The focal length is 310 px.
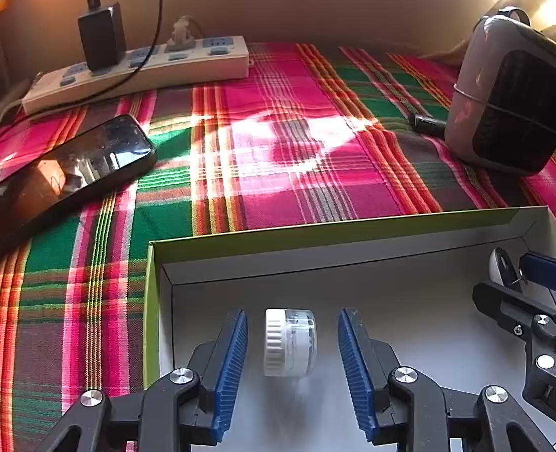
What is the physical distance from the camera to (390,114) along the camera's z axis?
266 mm

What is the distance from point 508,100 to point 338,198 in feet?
0.507

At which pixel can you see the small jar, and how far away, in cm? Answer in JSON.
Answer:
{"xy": [289, 342], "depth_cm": 10.4}

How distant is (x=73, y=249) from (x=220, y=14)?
1.203ft

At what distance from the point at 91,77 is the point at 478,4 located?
56.7cm

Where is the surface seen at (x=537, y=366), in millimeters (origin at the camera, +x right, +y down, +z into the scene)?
(91, 49, 72)

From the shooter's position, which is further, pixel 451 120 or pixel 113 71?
pixel 113 71

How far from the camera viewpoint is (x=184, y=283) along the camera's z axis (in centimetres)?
14.3

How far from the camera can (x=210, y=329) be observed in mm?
131

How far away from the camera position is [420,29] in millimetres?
381

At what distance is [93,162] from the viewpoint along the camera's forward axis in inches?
7.22

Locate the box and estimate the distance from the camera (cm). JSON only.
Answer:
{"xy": [332, 232], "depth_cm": 13.3}

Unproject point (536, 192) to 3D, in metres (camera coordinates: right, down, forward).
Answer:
(0.250, -0.036, 0.221)

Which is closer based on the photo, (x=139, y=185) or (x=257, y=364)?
(x=257, y=364)

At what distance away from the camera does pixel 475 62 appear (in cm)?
16.9

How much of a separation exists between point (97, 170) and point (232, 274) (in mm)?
121

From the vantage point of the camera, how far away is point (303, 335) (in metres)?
0.107

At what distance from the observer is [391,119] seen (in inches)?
10.25

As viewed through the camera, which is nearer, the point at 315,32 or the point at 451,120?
the point at 451,120
